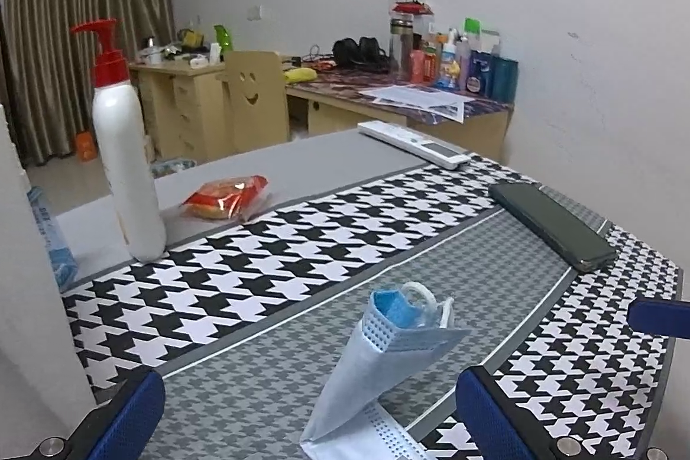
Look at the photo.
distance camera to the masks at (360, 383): 13.3 cm
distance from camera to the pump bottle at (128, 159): 22.8 cm
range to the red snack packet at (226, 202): 32.2 cm
